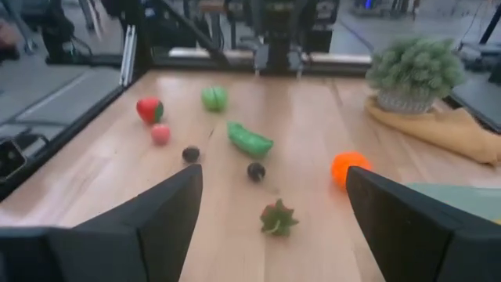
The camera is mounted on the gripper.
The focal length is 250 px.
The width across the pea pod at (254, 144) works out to 3.1 centimeters.
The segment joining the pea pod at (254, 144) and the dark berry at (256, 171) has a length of 5.0 centimeters.
